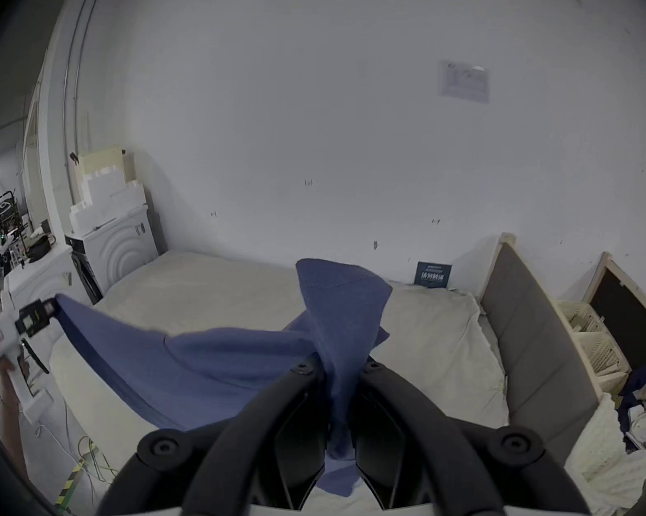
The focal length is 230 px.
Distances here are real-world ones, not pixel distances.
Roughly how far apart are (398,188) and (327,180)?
33.0cm

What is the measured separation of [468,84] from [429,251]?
791 mm

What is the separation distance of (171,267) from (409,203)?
1.394 metres

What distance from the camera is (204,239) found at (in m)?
1.471

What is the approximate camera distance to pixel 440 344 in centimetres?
74.5

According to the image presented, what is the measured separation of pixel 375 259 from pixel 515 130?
3.012 feet

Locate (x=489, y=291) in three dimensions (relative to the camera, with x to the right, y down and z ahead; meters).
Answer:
(0.748, 0.157, 0.873)

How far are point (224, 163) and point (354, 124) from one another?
738mm

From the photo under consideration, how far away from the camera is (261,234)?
4.257 ft

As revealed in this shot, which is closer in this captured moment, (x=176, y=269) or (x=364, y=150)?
(x=364, y=150)

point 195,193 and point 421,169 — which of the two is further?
point 195,193

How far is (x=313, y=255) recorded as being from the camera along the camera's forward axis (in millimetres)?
1258

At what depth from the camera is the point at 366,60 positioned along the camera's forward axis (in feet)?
2.401

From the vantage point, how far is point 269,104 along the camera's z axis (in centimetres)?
94.5

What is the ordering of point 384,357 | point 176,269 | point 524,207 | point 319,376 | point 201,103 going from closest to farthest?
point 319,376, point 384,357, point 524,207, point 201,103, point 176,269

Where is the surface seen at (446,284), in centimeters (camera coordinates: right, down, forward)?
(63.6, 14.0, 109.6)

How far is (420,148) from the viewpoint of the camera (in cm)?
85.1

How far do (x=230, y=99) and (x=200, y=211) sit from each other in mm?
717

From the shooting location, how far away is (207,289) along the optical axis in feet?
3.582

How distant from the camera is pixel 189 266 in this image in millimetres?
1280

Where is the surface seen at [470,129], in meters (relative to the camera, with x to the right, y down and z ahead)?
(0.599, -0.532, 0.738)

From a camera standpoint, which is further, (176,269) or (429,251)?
(176,269)

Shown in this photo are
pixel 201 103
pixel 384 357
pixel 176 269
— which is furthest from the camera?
pixel 176 269
